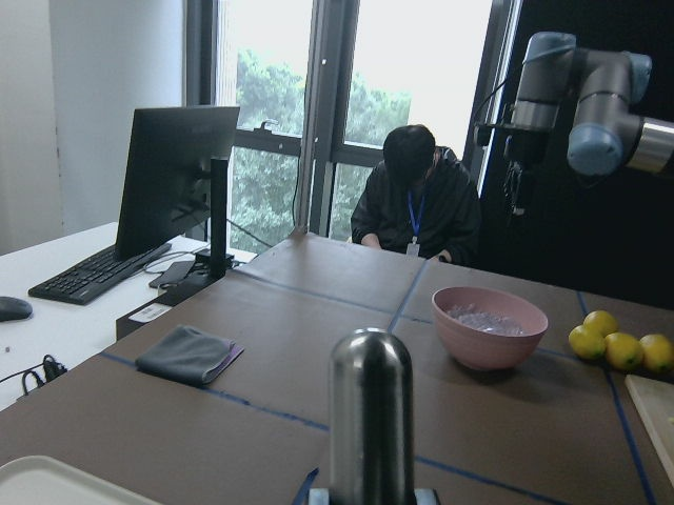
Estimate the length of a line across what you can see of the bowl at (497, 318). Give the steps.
True size ≈ 18.3 cm
Edges: (436, 328), (547, 328)
Apparent size = 547 - 436 = 111 px
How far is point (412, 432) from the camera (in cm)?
13.8
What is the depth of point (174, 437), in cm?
61.3
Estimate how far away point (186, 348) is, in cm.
78.6
